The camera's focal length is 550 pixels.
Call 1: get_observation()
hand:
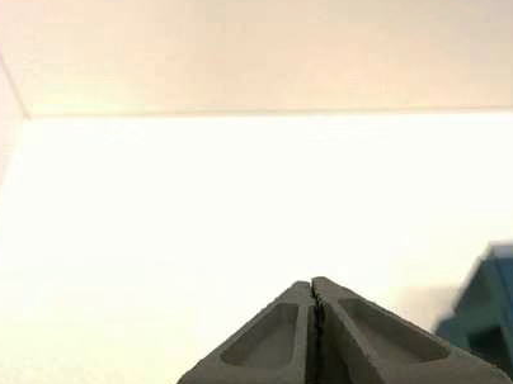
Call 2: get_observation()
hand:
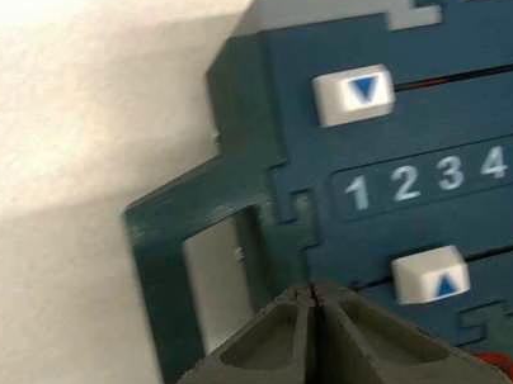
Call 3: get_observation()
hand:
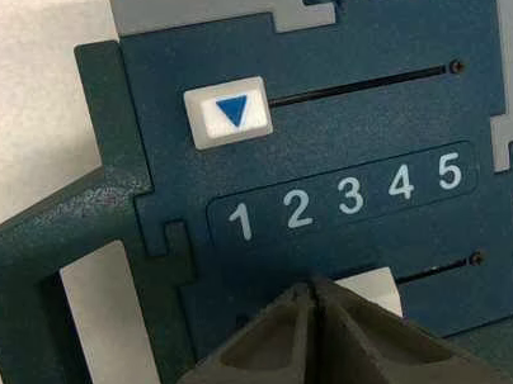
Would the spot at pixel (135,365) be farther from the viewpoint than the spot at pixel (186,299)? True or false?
True
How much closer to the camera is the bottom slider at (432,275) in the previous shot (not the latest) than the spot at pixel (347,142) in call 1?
39.1 cm
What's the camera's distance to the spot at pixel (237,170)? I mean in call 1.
53.0 cm
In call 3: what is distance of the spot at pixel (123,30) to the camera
12.9 cm
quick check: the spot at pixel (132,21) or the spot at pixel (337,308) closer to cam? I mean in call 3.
The spot at pixel (337,308)
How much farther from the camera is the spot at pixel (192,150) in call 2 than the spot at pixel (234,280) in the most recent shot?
9.3 cm
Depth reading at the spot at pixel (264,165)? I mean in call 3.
14.1 cm
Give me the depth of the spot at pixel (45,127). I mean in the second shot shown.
22.7 cm
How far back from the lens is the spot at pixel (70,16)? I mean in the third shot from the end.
48.6 cm
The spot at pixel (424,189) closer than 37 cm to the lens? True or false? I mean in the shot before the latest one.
True
